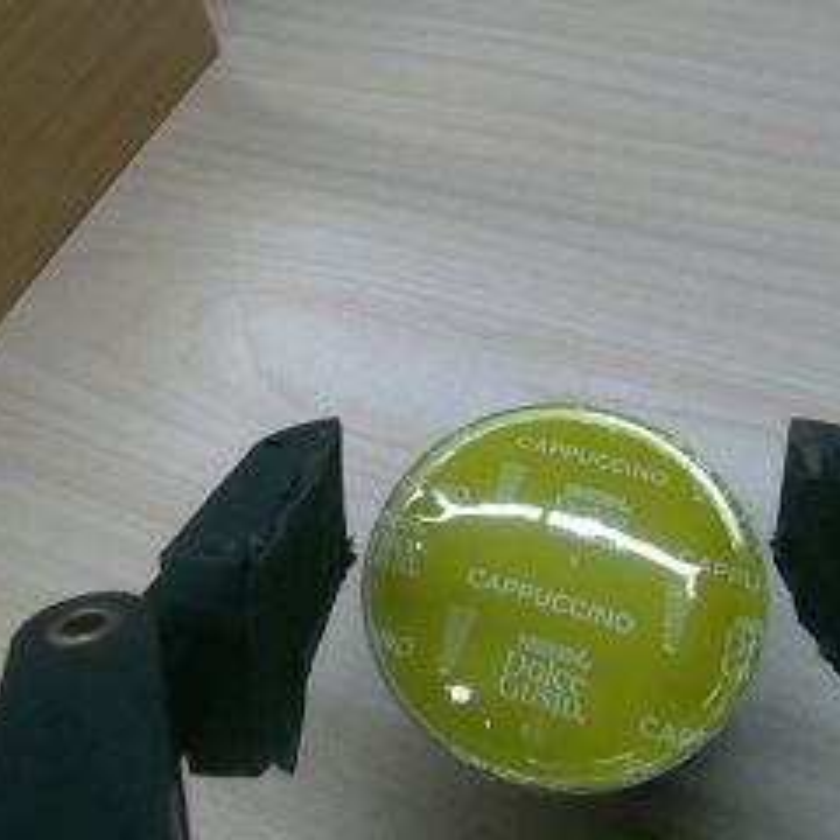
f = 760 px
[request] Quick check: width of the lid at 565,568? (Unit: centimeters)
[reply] 4.4
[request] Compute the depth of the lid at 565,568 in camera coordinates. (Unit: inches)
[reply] 3.3
